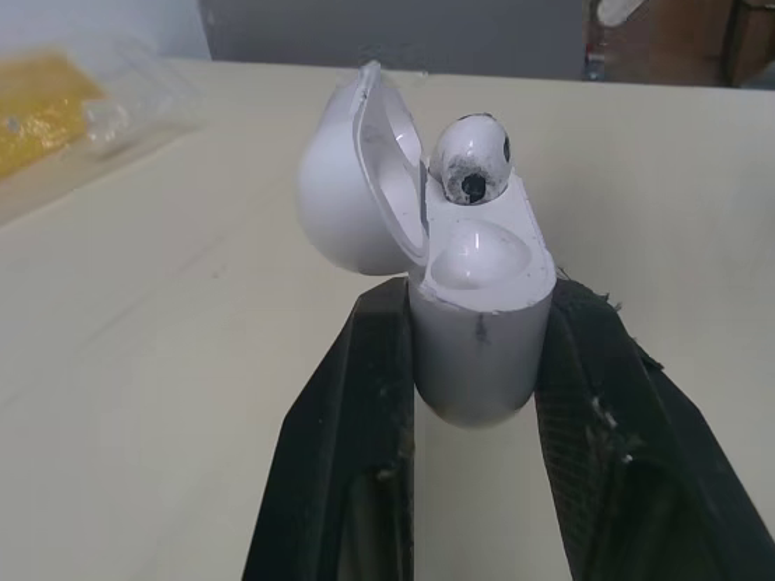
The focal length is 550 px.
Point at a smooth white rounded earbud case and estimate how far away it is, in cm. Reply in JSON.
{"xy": [379, 216], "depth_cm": 7.3}
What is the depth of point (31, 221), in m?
0.373
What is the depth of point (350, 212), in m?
0.074
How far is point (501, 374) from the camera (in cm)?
7.6
